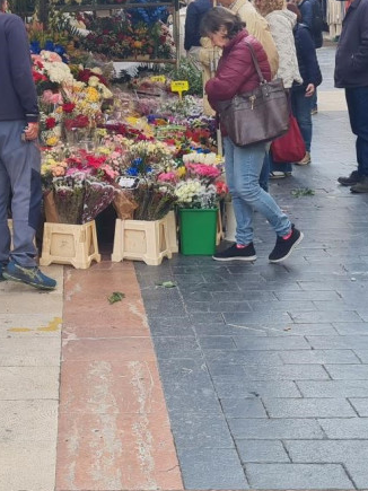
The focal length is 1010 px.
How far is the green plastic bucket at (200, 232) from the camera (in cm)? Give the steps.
Edges: (198, 208), (198, 256)
True size ~ 34.0 cm
Size in pixels = 256 - 208 = 48 px
Depth = focal length * true size / size in pixels = 1010 * 34.0 / 48 = 715.4 cm
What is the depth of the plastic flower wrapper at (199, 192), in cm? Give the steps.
Edges: (174, 194), (217, 194)
True size ~ 30.2 cm
Size in pixels = 217 - 174 = 43 px
Depth = focal length * true size / size in pixels = 1010 * 30.2 / 43 = 709.3 cm
